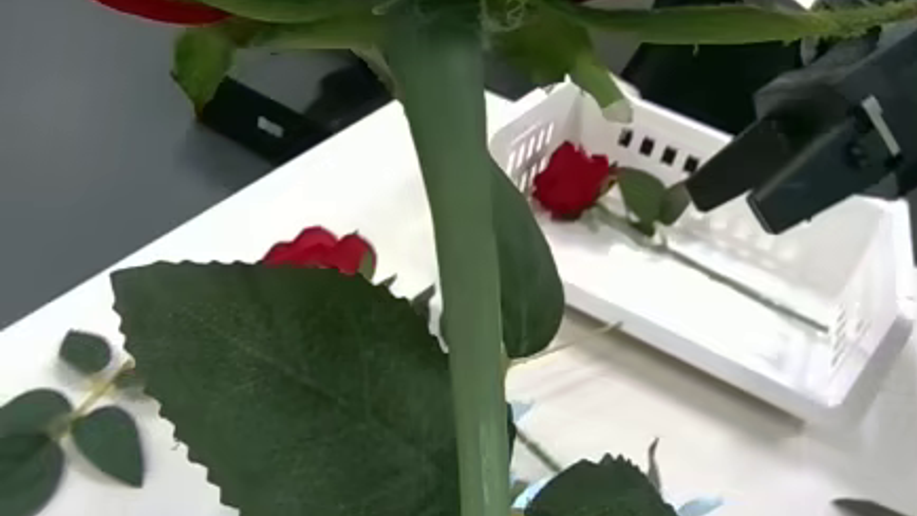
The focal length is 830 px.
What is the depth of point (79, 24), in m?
2.78
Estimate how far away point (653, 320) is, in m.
0.66
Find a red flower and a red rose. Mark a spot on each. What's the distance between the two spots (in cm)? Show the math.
Red flower: pixel (569, 182), depth ≈ 80.1 cm
Red rose: pixel (317, 248), depth ≈ 57.6 cm
Difference across the image ≈ 19.7 cm
Depth difference = 80.1 - 57.6 = 22.5 cm
Straight-line distance = √(difference across the image² + depth difference²) = √(19.7² + 22.5²) = 29.9 cm
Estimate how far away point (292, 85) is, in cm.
234.3
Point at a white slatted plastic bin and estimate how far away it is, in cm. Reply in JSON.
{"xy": [856, 273], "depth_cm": 81.1}
